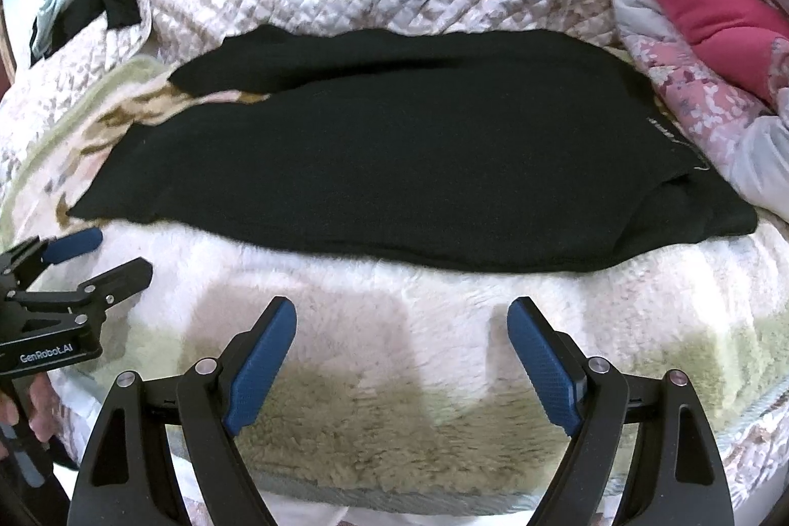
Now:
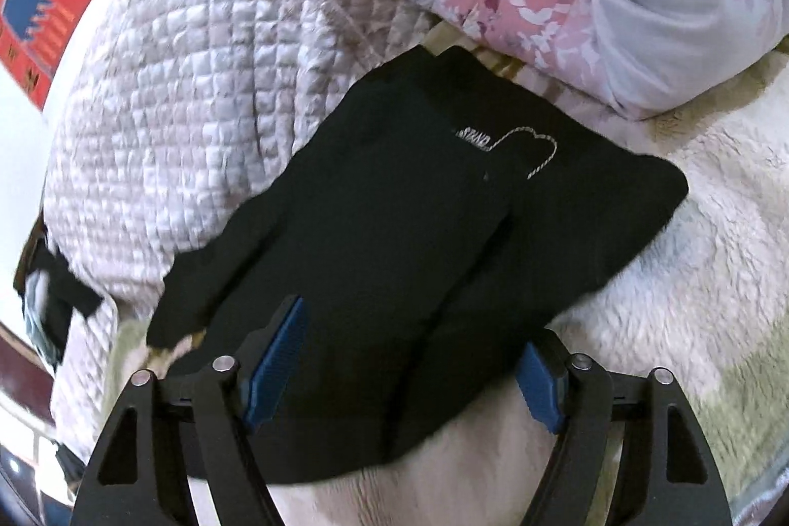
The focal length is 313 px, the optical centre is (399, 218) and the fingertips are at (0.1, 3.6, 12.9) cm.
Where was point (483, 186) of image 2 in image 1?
[675, 152]
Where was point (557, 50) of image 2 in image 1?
[714, 131]
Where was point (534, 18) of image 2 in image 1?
[712, 106]
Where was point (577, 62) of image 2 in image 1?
[720, 145]
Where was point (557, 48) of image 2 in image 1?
[715, 130]
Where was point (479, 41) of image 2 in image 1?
[657, 86]
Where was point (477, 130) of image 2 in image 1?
[662, 126]
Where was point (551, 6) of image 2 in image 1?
[725, 110]
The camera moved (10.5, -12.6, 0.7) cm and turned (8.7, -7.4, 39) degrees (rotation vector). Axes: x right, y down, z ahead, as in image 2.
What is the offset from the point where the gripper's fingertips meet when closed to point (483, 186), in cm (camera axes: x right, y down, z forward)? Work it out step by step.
Match in image 1: (675, 152)
Lens distortion: too large to triangulate
Depth by eye ≈ 13.6 cm
Right of the camera ≈ 3.8 cm
Down from the camera ≈ -1.4 cm
From the fingertips = (right, down, depth) − fingertips = (3.8, -1.4, 13.6) − (0.1, 3.6, 12.9) = (3.7, -5.0, 0.7) cm
Between the fingers? no
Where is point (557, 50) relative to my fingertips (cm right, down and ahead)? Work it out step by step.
Match in image 1: (714, 131)
Lens distortion: too large to triangulate
Depth by eye ≈ 14.6 cm
Right of the camera ≈ 9.2 cm
Down from the camera ≈ -9.8 cm
From the fingertips = (right, down, depth) − fingertips = (9.2, -9.8, 14.6) − (0.1, 3.6, 12.9) = (9.1, -13.4, 1.7) cm
Between the fingers? no
